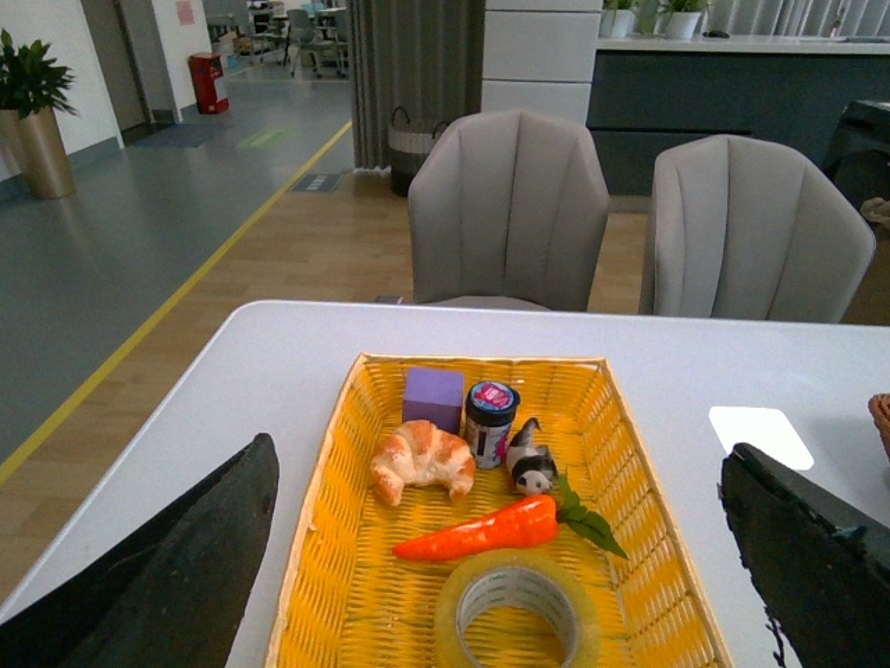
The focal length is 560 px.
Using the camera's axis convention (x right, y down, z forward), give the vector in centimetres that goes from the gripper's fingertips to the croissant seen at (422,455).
[-2.9, 8.3, 40.4]

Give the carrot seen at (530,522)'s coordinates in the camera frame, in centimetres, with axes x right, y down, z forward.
[7.1, 14.9, 45.4]

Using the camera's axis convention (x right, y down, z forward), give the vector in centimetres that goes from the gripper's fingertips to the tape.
[4.3, 15.2, 30.2]

